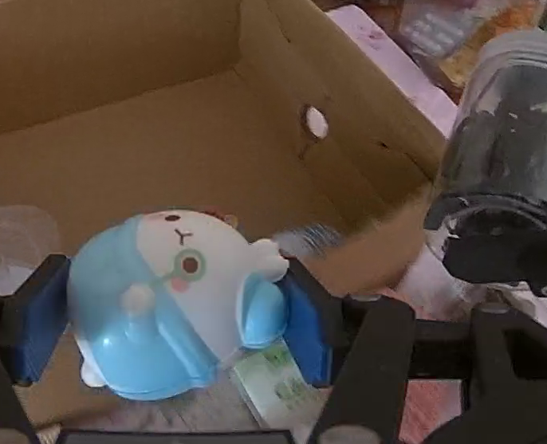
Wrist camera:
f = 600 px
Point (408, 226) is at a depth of 27cm.
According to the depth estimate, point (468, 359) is 10cm from the camera.
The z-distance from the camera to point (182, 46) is 40cm.
